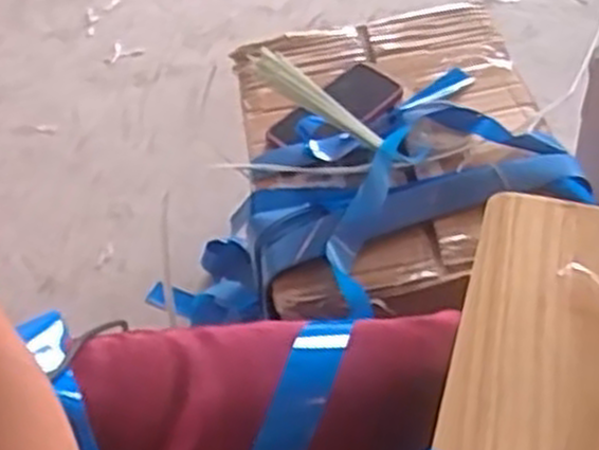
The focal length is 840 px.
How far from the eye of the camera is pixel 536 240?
0.620 meters

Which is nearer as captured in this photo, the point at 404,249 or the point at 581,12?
the point at 404,249

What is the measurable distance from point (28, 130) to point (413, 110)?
855mm

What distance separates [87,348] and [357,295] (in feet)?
0.993

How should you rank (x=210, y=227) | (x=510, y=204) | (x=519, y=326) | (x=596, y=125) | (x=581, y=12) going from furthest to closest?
(x=581, y=12) > (x=210, y=227) > (x=596, y=125) > (x=510, y=204) > (x=519, y=326)

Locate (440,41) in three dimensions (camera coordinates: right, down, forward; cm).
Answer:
(18.9, -24.4, 109.7)

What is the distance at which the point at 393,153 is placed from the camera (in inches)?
37.93

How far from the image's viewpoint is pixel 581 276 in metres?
0.591

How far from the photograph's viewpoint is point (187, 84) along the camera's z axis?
1.596 meters

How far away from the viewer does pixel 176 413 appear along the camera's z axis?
54.2cm

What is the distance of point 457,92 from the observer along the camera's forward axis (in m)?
1.026

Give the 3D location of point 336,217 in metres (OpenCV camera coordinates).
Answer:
(0.039, -0.009, 0.897)

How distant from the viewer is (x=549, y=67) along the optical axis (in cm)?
152.6

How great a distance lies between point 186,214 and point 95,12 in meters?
0.611

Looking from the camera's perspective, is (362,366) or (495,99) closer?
(362,366)

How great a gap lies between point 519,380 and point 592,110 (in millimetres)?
735

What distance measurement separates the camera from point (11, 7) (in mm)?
1944

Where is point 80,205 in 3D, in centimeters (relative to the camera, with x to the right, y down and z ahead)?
(-36.6, -3.5, 144.9)

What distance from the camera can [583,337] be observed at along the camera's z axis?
567 millimetres

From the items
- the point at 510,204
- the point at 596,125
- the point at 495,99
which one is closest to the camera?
the point at 510,204

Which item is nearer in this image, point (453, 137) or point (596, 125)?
point (453, 137)

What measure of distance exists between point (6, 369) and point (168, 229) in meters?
1.045

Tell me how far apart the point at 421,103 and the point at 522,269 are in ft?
1.452
